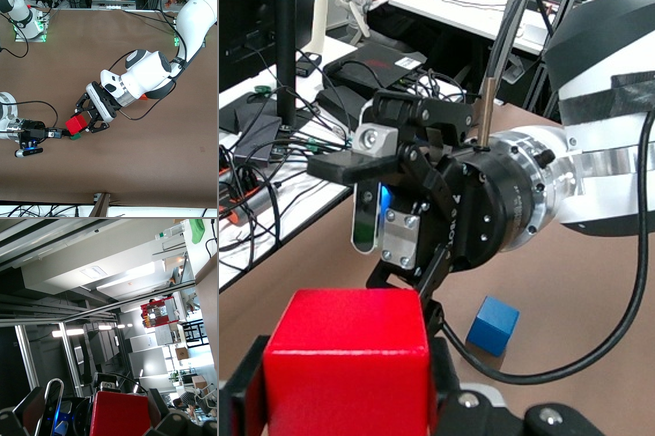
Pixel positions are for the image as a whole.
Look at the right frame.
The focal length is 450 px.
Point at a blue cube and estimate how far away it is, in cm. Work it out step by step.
Position in the image: (493, 326)
Edges: (482, 348), (505, 303)
Span in pixels = sqrt((505 - 482)^2 + (348 - 303)^2) = 51 px
Physical span: about 6.9 cm
Depth = focal length * physical span / span in pixels = 450 * 6.9 / 51 = 60.9 cm
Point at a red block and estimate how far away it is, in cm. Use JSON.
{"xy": [345, 370], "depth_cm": 13.0}
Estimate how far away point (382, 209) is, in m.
0.28
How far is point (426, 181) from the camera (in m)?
0.26
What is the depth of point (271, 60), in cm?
95.9
